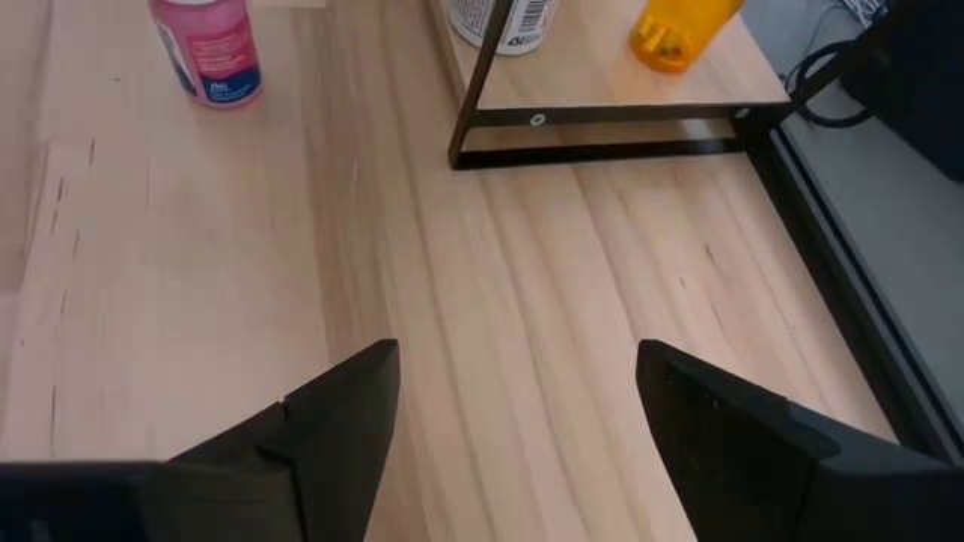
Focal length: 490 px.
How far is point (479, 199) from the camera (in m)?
0.257
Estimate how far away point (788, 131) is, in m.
0.306
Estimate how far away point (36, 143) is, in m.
0.215
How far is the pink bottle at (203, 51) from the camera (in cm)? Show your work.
Real size ~ 3.7 cm
Endpoints: (170, 58), (253, 41)
Apparent size = sqrt((253 - 170)**2 + (58 - 41)**2) = 85 px
Depth = focal length * real size / apparent size = 490 * 3.7 / 85 = 21.3 cm
